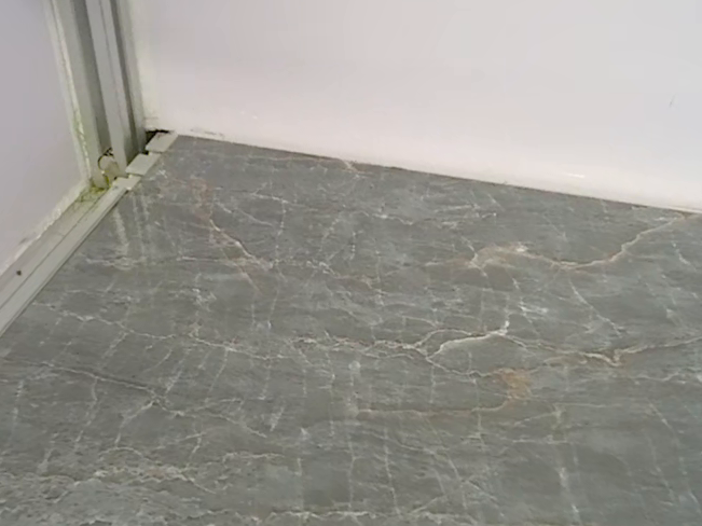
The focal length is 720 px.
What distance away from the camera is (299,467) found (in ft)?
0.87

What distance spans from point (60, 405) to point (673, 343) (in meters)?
0.27

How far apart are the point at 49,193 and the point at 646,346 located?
34.4cm

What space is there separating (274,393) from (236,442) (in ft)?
0.10

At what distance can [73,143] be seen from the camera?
467mm

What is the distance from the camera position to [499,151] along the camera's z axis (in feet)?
1.50

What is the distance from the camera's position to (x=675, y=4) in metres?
0.41

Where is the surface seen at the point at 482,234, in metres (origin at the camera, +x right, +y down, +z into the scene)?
(0.068, -0.011, 0.397)

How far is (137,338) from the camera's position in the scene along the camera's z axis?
0.32 m

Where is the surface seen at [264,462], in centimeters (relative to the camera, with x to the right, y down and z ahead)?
(-3.3, 7.2, 26.7)

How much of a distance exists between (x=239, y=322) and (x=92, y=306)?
0.234ft

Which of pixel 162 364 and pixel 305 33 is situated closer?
pixel 162 364

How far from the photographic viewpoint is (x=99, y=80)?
471 millimetres

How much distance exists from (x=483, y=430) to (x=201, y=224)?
0.631 ft

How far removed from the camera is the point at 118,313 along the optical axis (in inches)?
13.20

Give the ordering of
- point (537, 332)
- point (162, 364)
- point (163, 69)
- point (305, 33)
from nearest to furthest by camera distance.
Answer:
1. point (162, 364)
2. point (537, 332)
3. point (305, 33)
4. point (163, 69)

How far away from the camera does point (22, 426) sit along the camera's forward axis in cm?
27.7

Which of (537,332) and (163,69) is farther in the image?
(163,69)

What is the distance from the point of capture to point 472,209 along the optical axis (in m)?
0.41

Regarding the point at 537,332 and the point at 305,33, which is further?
the point at 305,33

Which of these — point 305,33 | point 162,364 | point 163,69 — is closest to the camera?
point 162,364

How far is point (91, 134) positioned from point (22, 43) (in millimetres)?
74

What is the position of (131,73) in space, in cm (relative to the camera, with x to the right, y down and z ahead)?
(-14.3, -11.0, 48.5)
